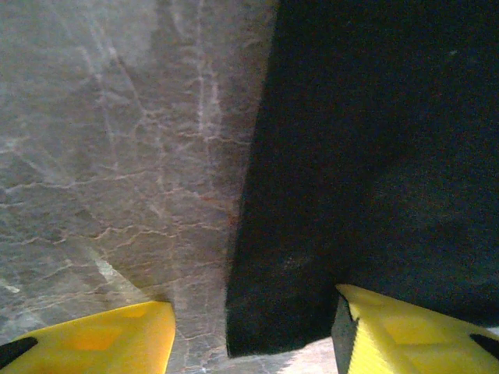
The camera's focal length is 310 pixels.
To aim the arm at the black cloth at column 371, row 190, jog it 3 centimetres to the right and 4 centimetres up.
